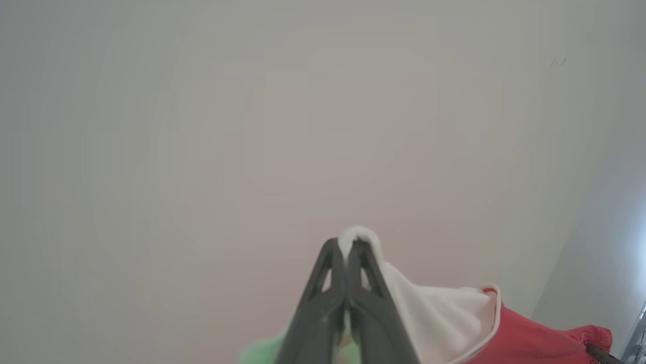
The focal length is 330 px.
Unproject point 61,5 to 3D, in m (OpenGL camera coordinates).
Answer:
(-0.153, 0.103, -0.201)

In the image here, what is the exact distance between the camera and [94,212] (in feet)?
0.735

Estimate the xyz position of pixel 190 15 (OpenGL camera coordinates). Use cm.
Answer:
(-8.7, 10.9, -22.6)

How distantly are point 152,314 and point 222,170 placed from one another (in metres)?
0.117

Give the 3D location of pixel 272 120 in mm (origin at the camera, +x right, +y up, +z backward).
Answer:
(-38, 47, -258)

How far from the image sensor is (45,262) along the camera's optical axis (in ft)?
0.707

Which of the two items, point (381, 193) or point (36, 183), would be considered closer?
point (36, 183)

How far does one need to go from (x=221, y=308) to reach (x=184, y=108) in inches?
6.13

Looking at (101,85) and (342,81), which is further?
(342,81)

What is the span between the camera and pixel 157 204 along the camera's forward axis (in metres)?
0.239

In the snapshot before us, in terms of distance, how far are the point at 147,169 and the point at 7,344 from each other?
140 millimetres

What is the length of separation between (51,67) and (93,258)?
12.2 centimetres

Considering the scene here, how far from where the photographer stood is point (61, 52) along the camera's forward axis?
8.10 inches

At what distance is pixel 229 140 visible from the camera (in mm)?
250

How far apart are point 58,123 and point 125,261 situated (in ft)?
0.320

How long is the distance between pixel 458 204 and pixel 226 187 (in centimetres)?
23.8

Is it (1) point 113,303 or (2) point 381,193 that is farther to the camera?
(2) point 381,193

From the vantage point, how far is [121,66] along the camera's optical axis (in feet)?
0.716

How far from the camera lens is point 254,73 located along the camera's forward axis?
247 millimetres

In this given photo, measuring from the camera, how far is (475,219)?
0.360 metres

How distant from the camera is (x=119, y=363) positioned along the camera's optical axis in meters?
0.240
